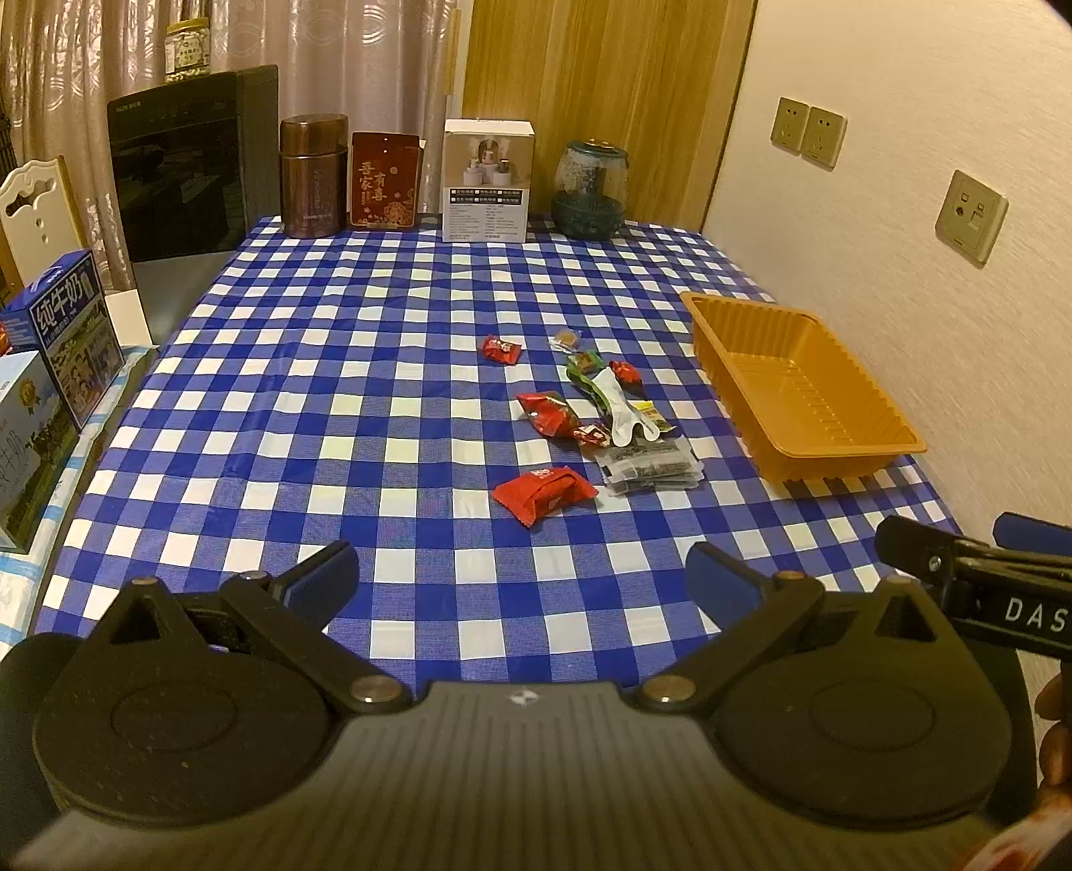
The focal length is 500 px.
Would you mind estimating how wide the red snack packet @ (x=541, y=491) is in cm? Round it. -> 3 centimeters.
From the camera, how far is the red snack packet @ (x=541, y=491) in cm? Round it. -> 36 centimeters.
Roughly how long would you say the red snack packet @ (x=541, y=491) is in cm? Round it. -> 6 centimeters.
